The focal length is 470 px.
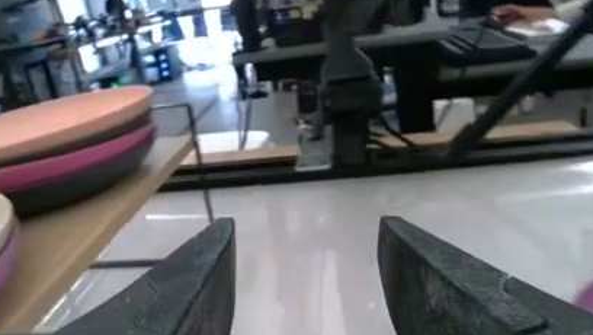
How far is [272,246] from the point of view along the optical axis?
1.744 ft

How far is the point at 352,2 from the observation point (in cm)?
38.8

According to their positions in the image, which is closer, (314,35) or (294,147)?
(294,147)

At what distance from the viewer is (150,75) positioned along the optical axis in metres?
4.530

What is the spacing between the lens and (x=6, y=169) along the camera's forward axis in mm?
268

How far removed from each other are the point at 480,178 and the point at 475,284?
60.1cm

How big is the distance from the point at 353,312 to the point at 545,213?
263mm

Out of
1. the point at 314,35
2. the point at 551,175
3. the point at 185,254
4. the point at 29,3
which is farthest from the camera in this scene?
the point at 29,3

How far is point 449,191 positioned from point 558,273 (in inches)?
7.62

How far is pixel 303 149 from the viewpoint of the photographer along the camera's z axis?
75.0 cm

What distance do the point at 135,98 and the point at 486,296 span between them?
13.45 inches

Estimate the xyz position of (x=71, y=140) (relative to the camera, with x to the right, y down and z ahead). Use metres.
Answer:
(-0.145, -0.017, 0.293)

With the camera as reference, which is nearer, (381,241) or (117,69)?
(381,241)

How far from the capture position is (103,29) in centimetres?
438.1

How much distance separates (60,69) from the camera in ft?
12.183

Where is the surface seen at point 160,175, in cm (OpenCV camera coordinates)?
(-11.3, 0.7, 38.3)

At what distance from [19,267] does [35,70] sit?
3.944m

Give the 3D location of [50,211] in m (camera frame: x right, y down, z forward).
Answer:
(-0.172, 0.031, 0.317)

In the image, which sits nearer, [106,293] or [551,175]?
[106,293]

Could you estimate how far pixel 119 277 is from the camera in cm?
51.0

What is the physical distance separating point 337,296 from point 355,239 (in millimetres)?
101

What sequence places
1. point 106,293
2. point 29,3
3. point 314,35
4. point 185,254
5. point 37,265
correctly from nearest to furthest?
point 185,254
point 37,265
point 106,293
point 314,35
point 29,3

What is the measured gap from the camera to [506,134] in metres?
0.730
